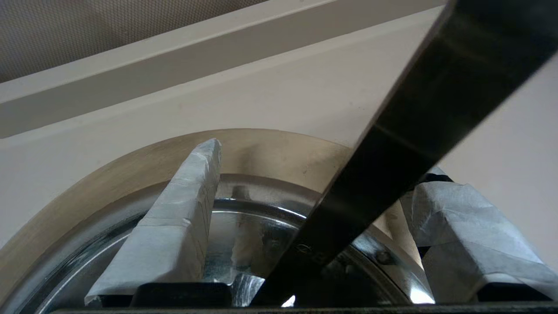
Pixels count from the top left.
[request] What's the camera depth reading for pixel x=390, y=277? A rough figure will do. Don't use digits.
[reply] One hundred twenty-three millimetres.
[request] What's the camera depth reading for pixel x=288, y=78? A rough figure will do. Don't use digits.
[reply] One hundred seventy-two millimetres.
[request] What's the camera depth reading for pixel x=368, y=257? A rough figure will do. Don't use digits.
[reply] One hundred twenty-six millimetres.
[request] What's the camera depth reading for pixel x=131, y=26? A rough figure will do. Don't use digits.
[reply] One hundred sixty-seven millimetres.
[request] What's the camera depth reading for pixel x=245, y=44? A rough figure will do. Don't use digits.
[reply] One hundred sixty-five millimetres.
[request] What's the camera depth reading for pixel x=116, y=209? A rough figure will do. Don't use digits.
[reply] One hundred forty-eight millimetres.
[request] Give the depth of pixel x=358, y=42 relative to the camera. A rough figure will do. Don't use digits.
[reply] One hundred seventy-two millimetres.
